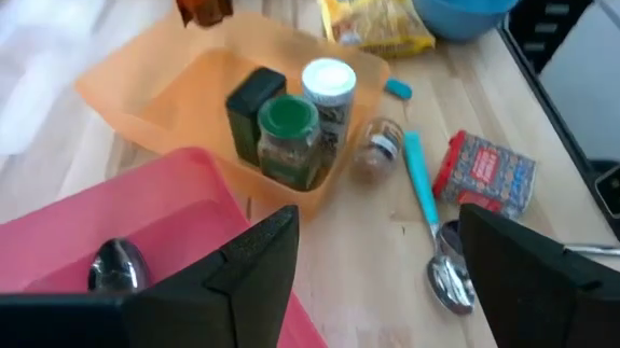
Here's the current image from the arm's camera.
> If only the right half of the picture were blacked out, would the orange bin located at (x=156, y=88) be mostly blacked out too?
No.
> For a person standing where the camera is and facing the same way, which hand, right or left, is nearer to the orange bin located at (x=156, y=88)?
Left.
